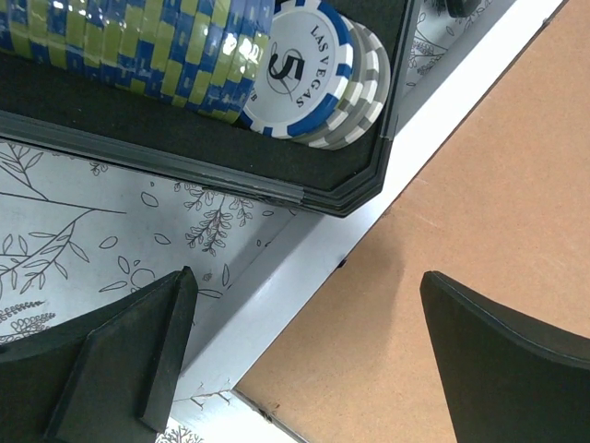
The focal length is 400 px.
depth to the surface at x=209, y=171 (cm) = 11
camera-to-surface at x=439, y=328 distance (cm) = 12
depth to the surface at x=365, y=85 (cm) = 11
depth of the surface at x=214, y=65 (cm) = 9
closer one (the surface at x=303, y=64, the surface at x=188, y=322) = surface at x=303, y=64
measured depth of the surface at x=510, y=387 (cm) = 8
